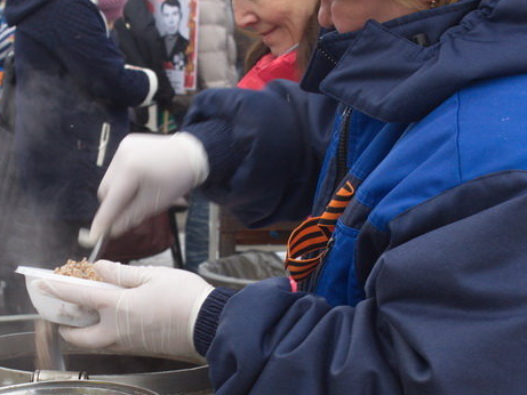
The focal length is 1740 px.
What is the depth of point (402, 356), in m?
1.517
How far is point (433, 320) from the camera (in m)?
1.514
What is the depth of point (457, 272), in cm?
150.5
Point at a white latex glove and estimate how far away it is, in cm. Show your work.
Position in the image: (138, 309)
Edges: (44, 290), (198, 312)
Size in the image = √((198 - 44)² + (312 - 290)²) = 156 px
Actual size ≈ 15.6 cm
Distance from the camera = focal length · actual size / size in the image = 1740 · 15.6 / 156 = 174.0 cm
